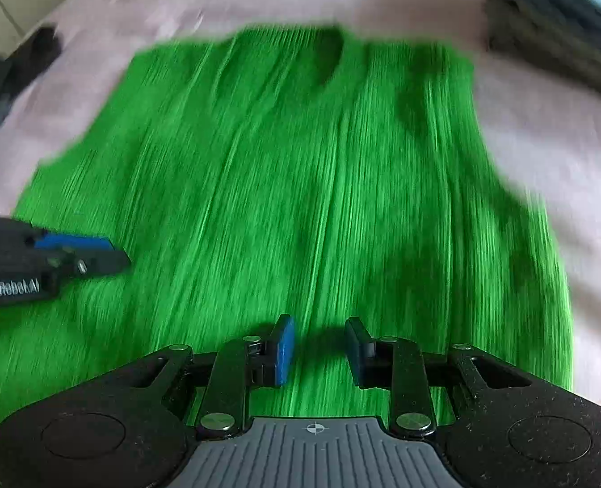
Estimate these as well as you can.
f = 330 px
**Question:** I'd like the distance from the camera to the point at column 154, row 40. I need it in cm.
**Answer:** 33 cm

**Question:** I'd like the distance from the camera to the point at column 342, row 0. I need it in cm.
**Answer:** 29 cm

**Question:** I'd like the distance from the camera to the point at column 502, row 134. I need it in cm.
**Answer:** 19 cm

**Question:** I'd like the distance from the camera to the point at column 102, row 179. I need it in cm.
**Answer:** 23 cm

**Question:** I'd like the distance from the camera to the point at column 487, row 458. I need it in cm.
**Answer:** 4 cm

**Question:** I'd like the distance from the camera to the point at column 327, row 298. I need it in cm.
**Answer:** 17 cm

